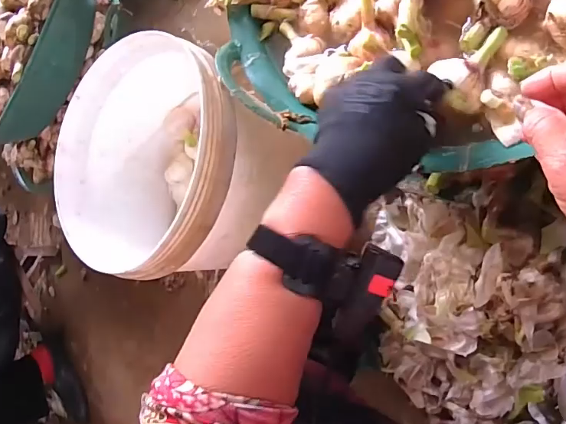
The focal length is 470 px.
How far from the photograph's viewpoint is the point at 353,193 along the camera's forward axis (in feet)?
0.99

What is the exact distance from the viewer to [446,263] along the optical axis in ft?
2.00

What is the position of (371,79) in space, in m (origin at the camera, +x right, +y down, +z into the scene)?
(0.059, -0.092, 0.314)

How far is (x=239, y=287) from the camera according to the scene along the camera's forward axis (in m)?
0.29

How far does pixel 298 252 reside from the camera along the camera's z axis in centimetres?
29.2

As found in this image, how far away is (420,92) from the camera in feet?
1.06

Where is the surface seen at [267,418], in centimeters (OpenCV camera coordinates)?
(-1.8, 12.4, 27.0)

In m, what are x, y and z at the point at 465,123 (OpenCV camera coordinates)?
(0.159, -0.078, 0.386)

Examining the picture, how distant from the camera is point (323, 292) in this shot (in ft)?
1.01

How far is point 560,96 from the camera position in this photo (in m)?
0.23

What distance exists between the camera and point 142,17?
1181 millimetres

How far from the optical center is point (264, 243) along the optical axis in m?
0.31
